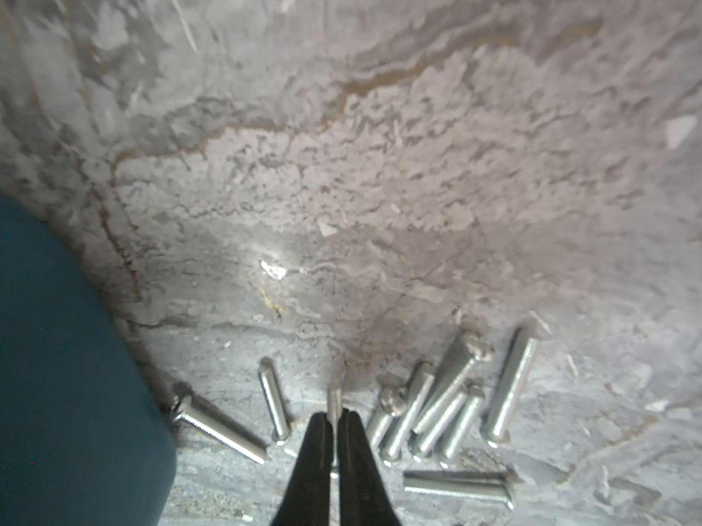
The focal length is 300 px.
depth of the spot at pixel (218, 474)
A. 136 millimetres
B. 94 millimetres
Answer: A
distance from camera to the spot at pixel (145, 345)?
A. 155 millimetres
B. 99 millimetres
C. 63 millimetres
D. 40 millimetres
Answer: B
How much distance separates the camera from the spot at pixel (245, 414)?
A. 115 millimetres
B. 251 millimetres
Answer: A
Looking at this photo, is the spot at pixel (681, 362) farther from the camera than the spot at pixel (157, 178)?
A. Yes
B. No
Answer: A
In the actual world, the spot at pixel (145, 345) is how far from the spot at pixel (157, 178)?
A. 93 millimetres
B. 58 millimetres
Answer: B
